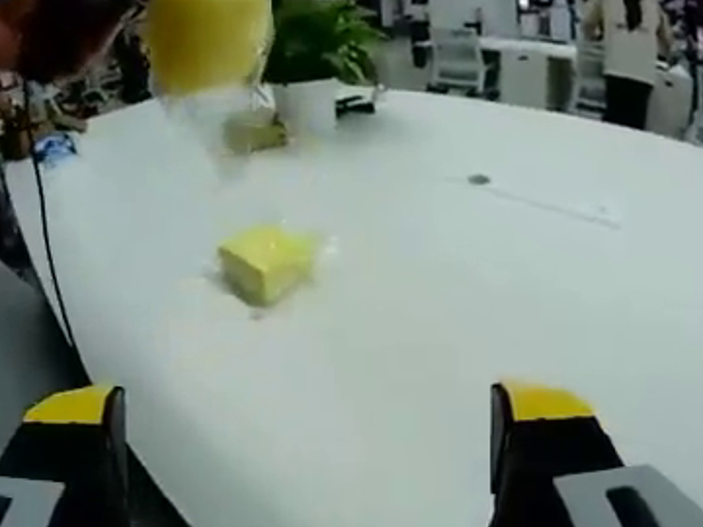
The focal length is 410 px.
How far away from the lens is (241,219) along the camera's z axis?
0.571 metres

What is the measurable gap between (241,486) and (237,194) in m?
0.499

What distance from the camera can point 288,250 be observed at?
1.375 feet

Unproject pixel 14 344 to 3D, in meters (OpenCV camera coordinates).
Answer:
(-0.315, 0.091, 0.293)

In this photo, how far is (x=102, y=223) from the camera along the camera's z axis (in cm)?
58.6

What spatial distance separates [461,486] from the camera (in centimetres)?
23.8

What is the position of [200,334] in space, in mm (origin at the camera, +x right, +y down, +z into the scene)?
(-143, 72, 375)

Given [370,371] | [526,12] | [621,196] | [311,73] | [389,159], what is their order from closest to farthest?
[370,371] < [621,196] < [389,159] < [311,73] < [526,12]

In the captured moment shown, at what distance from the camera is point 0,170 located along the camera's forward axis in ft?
3.157

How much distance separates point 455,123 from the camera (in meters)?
0.921

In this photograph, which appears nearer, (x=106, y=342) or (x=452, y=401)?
(x=452, y=401)

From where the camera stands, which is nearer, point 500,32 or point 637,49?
point 637,49

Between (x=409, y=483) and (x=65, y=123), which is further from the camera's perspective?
(x=65, y=123)

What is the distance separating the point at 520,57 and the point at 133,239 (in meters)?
3.004

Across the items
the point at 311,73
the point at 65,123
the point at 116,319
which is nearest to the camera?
the point at 116,319

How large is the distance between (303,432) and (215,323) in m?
0.157

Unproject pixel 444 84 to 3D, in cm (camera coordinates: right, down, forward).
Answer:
(83.6, -151.6, 327.8)

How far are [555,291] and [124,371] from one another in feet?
1.402

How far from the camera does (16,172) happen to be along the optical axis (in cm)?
91.1

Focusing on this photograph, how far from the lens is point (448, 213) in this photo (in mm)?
548

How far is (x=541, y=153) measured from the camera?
2.380ft

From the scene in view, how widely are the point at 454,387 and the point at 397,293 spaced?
12.9 centimetres

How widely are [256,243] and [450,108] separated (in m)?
0.817
